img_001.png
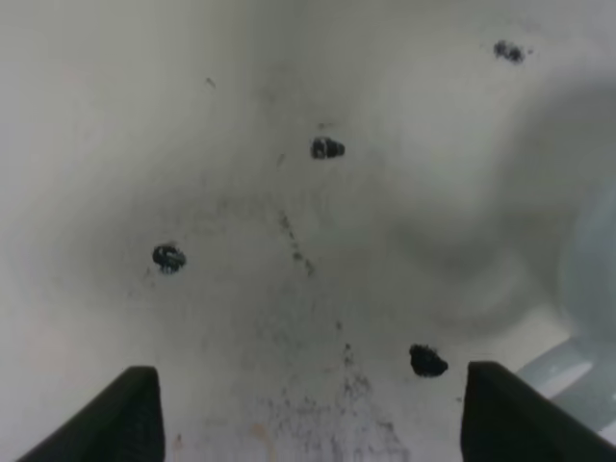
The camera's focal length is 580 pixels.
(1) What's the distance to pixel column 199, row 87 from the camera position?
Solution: 20.9 cm
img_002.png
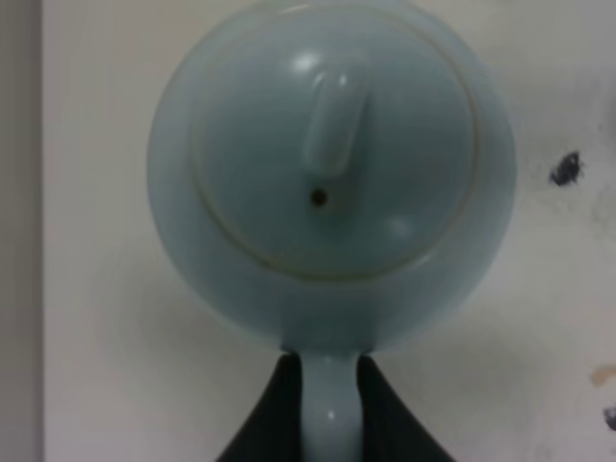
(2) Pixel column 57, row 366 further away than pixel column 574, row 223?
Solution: Yes
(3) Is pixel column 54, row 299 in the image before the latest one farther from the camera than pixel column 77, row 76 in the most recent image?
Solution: No
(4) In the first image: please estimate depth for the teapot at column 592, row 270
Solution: 18.2 cm
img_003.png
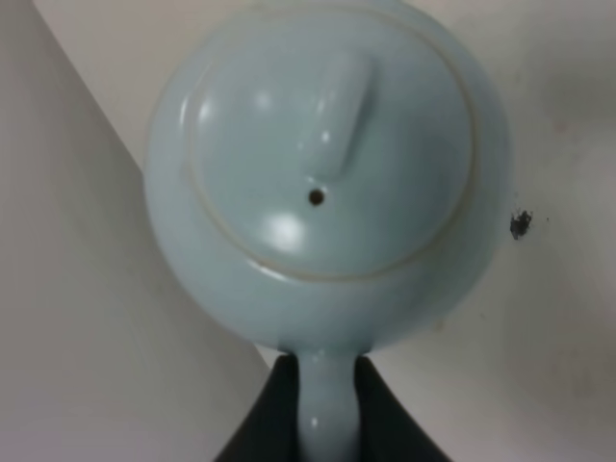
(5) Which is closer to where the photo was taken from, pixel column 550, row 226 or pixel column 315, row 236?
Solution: Pixel column 315, row 236
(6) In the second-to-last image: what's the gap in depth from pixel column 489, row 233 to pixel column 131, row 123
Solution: 8.7 cm
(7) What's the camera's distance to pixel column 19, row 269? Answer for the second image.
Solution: 33.7 cm
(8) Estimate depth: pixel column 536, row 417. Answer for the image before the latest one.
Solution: 20.4 cm
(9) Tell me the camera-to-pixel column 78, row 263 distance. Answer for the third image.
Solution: 35.1 cm
